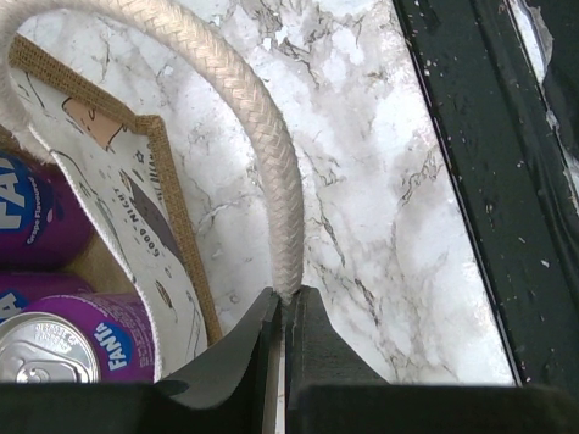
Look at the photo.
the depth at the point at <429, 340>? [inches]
10.8

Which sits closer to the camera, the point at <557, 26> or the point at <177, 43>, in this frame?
point at <177, 43>

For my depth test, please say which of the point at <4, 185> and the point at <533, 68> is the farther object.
point at <533, 68>

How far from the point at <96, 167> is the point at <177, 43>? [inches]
4.8

